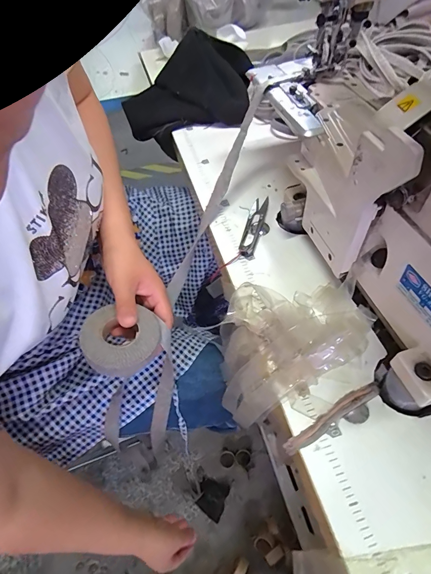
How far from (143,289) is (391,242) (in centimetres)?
26.1

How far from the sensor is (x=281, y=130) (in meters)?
0.524

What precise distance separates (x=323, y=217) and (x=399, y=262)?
8.9 cm

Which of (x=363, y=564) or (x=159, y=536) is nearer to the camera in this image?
(x=363, y=564)

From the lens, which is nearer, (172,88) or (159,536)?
(159,536)

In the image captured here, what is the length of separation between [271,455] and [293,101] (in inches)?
34.53

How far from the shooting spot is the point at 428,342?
26.4cm

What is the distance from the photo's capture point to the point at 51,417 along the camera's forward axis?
43.0cm

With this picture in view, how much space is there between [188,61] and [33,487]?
2.098 ft

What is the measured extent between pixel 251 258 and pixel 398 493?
0.252 m

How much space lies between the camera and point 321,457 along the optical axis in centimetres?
26.3

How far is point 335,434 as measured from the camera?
0.272 metres

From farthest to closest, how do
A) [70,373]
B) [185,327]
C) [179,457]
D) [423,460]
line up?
[179,457]
[185,327]
[70,373]
[423,460]

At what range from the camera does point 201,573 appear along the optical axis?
0.778 m

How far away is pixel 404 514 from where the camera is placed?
23.8cm

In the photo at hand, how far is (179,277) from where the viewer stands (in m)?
0.448

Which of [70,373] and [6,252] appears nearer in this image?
[6,252]

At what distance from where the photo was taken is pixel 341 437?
10.66 inches

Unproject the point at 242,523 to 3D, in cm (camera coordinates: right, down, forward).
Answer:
(6.7, 58.9, 83.0)

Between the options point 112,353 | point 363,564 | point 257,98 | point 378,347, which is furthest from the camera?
point 257,98

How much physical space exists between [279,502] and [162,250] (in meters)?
0.728

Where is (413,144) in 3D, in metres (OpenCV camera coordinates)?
(0.116, -0.083, 0.195)

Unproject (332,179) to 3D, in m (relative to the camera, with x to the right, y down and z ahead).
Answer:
(0.109, -0.100, 0.310)
